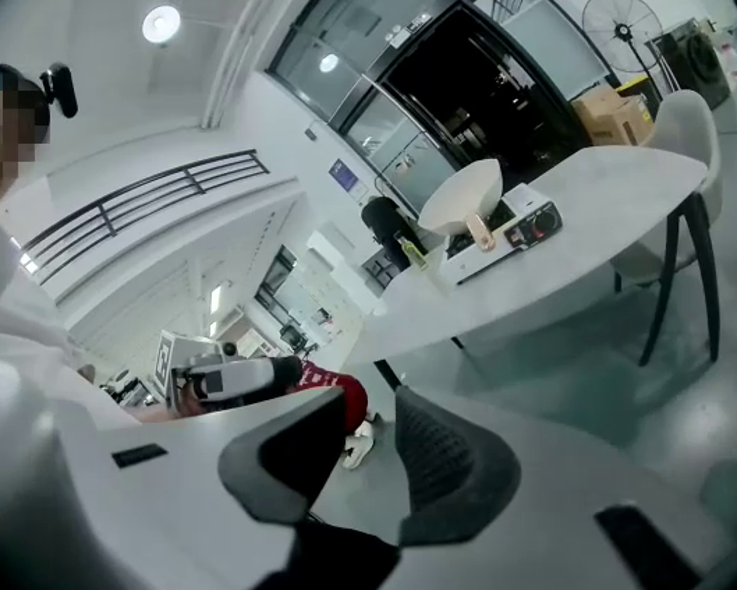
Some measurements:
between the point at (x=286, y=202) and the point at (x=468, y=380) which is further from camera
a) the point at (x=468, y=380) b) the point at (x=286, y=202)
b
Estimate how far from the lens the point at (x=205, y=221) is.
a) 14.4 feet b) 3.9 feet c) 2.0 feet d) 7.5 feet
d
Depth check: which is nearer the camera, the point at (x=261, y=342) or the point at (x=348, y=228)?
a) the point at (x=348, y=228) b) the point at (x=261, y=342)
a
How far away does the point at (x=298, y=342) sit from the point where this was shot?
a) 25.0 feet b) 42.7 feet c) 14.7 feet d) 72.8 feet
c
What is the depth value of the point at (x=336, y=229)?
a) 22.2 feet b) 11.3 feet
b
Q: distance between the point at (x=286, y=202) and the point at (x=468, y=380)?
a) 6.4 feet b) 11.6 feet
b
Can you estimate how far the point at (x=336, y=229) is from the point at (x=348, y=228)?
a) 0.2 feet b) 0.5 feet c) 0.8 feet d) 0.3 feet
c
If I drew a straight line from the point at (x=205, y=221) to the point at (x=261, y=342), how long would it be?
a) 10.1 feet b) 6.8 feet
a
